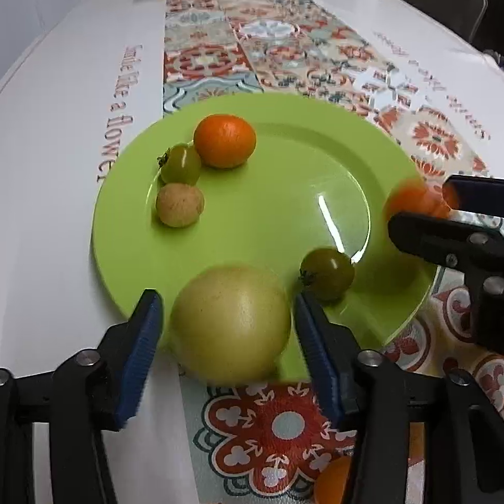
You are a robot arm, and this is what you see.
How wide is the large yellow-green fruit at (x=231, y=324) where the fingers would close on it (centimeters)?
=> 4.2 centimeters
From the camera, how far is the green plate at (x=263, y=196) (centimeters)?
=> 21.0 centimeters
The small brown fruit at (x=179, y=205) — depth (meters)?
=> 0.181 meters
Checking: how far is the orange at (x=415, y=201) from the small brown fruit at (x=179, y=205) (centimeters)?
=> 12.7 centimeters
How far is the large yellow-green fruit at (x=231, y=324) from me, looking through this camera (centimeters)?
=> 9.4 centimeters
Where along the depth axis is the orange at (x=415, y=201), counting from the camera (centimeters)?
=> 13.7 centimeters
